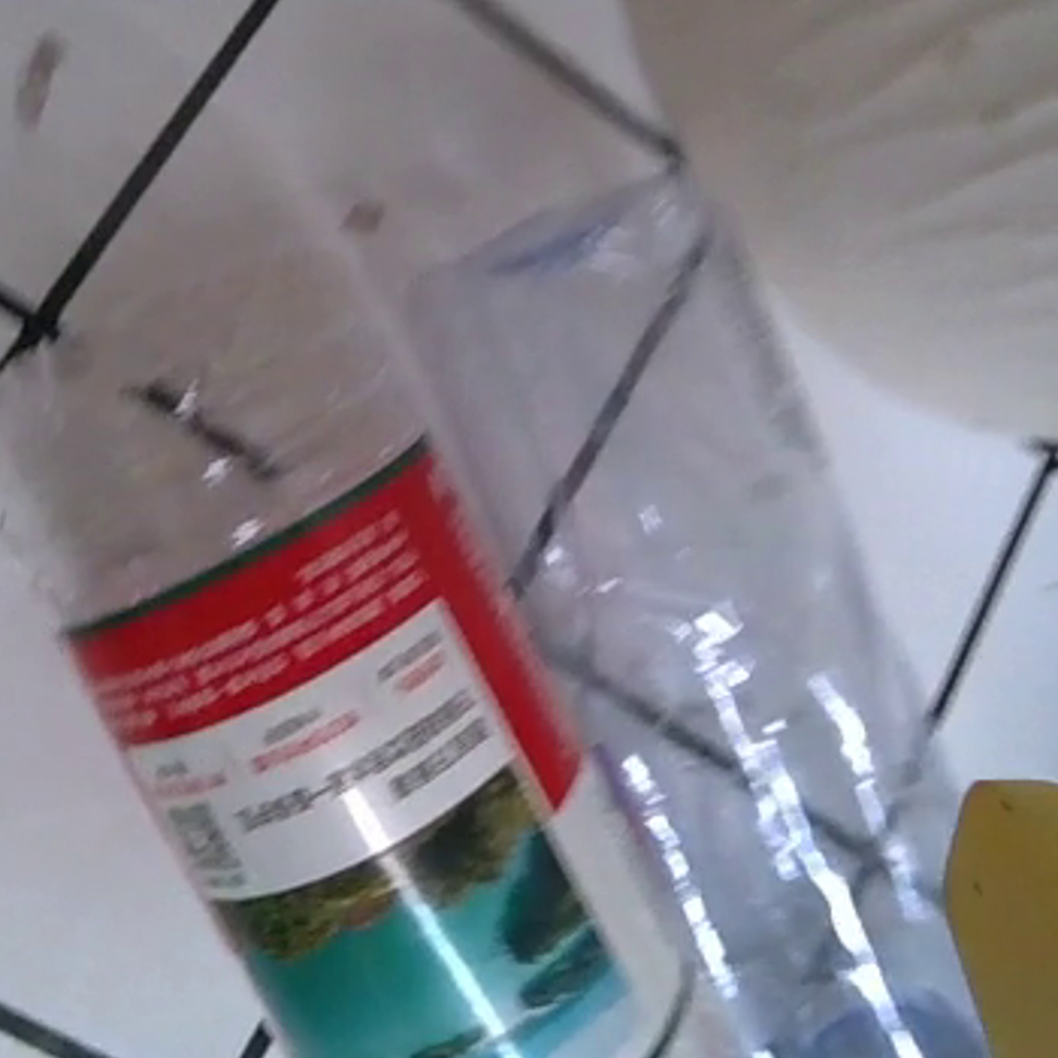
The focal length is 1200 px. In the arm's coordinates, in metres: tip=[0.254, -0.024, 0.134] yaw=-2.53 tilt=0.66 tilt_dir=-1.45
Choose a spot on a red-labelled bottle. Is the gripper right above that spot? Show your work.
Red-labelled bottle: at (343, 787)
Spot straight below the gripper: (244, 717)
Error right in the picture ≈ 0.012 m
Error up in the picture ≈ -0.009 m
Picture right, in the arm's axes = (cos(yaw), sin(yaw)) = (cos(-2.53), sin(-2.53)) = (-0.819, -0.574)
Picture up, in the arm's axes = (-sin(yaw), cos(yaw)) = (0.574, -0.819)
Move = error right × picture right + error up × picture up = 0.012 × (-0.819, -0.574) + (-0.009) × (0.574, -0.819) = (-0.015, 0.000) m
New position = tip + move = (0.254, -0.024) + (-0.015, 0.000) = (0.239, -0.024) m
Length of the move = √((-0.015)² + 0.000²) = 0.015 m
Lined up (within 0.02 m)? 0.015 < 0.02, so yes
